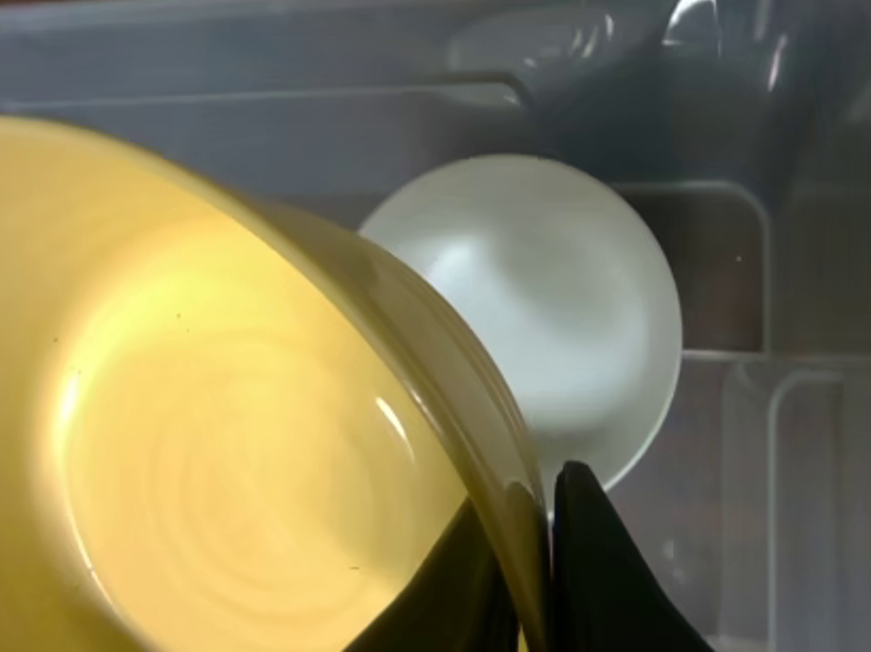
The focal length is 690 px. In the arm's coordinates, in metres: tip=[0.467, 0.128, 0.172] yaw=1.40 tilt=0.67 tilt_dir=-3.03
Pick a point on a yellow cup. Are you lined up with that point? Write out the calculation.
Yellow cup: pixel (7, 202)
Going straight down, the gripper lands at: (616, 463)
Gap right in the picture ≈ -0.089 m
Gap up in the picture ≈ 0.049 m
Picture right, in the arm's axes = (cos(yaw), sin(yaw)) = (cos(1.40), sin(1.40)) = (0.170, 0.985)
Picture up, in the arm's axes = (-sin(yaw), cos(yaw)) = (-0.985, 0.170)
Move = gap right × picture right + gap up × picture up = -0.089 × (0.170, 0.985) + 0.049 × (-0.985, 0.170) = (-0.063, -0.079) m
New position = tip + move = (0.467, 0.128) + (-0.063, -0.079) = (0.404, 0.049) m
Distance to move = √((-0.063)² + (-0.079)²) = 0.101 m
Lined up (within 0.02 m)? 0.101 ≥ 0.02, so no
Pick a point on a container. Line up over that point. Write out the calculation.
Container: pixel (808, 534)
Going straight down, the gripper lands at: (616, 463)
Gap right in the picture ≈ 0.062 m
Gap up in the picture ≈ -0.028 m
Picture right, in the arm's axes = (cos(yaw), sin(yaw)) = (cos(1.40), sin(1.40)) = (0.170, 0.985)
Picture up, in the arm's axes = (-sin(yaw), cos(yaw)) = (-0.985, 0.170)
Move = gap right × picture right + gap up × picture up = 0.062 × (0.170, 0.985) + (-0.028) × (-0.985, 0.170) = (0.038, 0.056) m
New position = tip + move = (0.467, 0.128) + (0.038, 0.056) = (0.505, 0.184) m
Distance to move = √(0.038² + 0.056²) = 0.068 m
Already lined up (within 0.02 m)? 0.068 ≥ 0.02, so no
